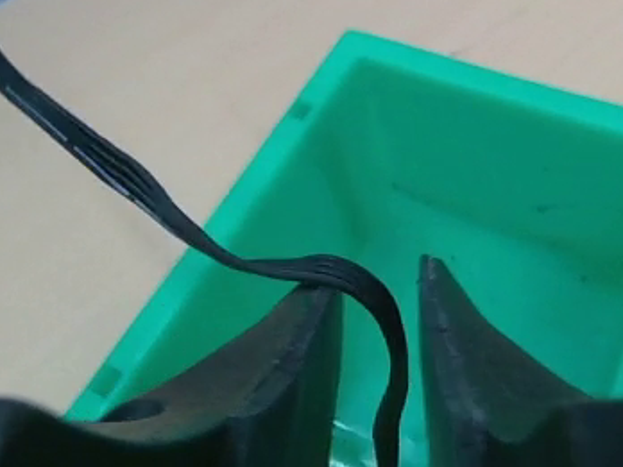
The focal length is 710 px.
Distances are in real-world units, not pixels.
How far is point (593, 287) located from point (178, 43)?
0.768ft

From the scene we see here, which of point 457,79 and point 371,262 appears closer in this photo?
point 457,79

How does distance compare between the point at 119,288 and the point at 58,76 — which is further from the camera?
the point at 58,76

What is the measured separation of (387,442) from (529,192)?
9.1 cm

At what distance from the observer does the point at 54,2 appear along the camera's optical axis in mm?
401

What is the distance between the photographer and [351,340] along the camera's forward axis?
0.25m

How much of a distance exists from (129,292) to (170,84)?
0.11m

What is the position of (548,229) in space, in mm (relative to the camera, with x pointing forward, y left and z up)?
(234, -81, 1)

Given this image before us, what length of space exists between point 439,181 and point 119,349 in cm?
12.3

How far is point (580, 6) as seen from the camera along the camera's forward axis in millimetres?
310

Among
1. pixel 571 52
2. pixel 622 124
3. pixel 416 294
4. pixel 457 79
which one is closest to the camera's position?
pixel 622 124

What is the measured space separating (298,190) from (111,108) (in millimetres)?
167

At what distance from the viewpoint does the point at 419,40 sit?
32.1 centimetres

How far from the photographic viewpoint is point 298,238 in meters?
0.22

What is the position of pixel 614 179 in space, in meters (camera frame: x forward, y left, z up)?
(0.194, -0.087, 0.015)

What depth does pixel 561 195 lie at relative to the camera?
0.705ft

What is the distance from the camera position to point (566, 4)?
0.31 meters

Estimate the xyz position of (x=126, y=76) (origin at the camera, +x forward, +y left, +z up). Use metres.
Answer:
(0.354, 0.089, 0.077)

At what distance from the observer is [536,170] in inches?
8.31

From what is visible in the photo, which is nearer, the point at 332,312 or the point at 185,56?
the point at 332,312

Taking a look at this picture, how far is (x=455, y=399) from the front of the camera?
8.0 cm

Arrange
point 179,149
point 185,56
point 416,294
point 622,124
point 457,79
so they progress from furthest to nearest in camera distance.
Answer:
1. point 185,56
2. point 179,149
3. point 416,294
4. point 457,79
5. point 622,124

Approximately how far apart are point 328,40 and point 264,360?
0.867ft
